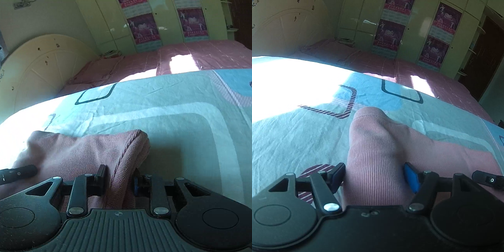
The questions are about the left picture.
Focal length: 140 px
How far is the cream headboard near column 41, row 70 from where the picture was taken? Roughly is fine. ~41 inches
At what distance from the camera does the point at column 192, row 23 appear? Roughly is fine. ~60 inches
What distance separates the point at column 162, row 58 from the camera? Roughly is fine. ~44 inches
Is the point at column 37, row 107 more distant from the camera than 24 inches? no
distance camera the point at column 118, row 121
Roughly is fine. ~9 inches
